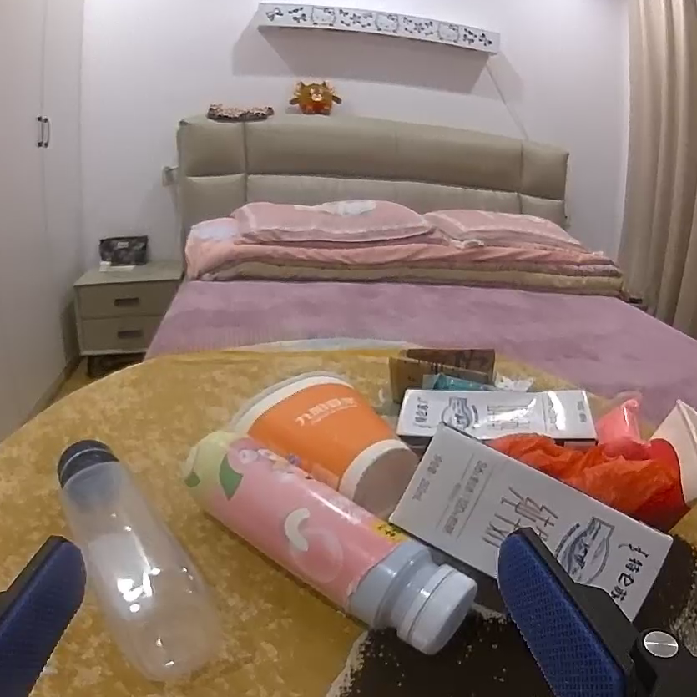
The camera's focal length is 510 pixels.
I'm wondering whether the pink yogurt bottle at <333, 544> is less wide than 0.022 m. Return JSON.

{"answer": false}

Depth estimate for the paper cup at <315, 420>, please. (in m) Return JSON.

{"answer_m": 0.333}

